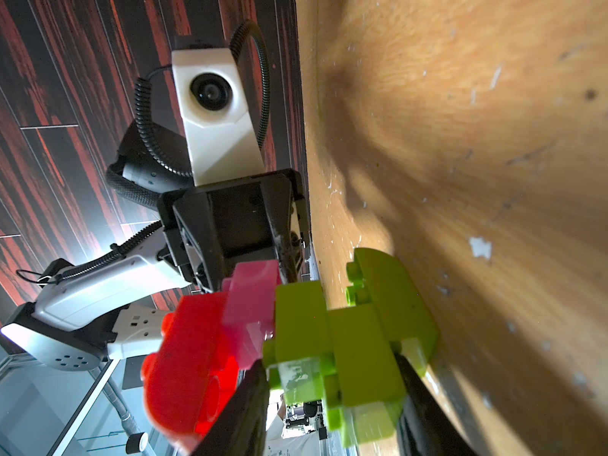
Prompt: Given 7 centimeters, is pixel (599, 412) nearer the camera than that? (Y/N)
Response: Y

Prompt: Distance of pixel (131, 29) relative to pixel (409, 34) (centimetres)?
Response: 70.6 centimeters

Prompt: checking depth order, pixel (440, 205) or pixel (131, 29) nearer the camera?
Response: Pixel (440, 205)

Prompt: I want the one farther from the camera, pixel (78, 225) or pixel (348, 346).
Response: Pixel (78, 225)

Prompt: Find the distance between pixel (409, 34) and the camera. In centimetres, please.
Response: 8.1 centimeters

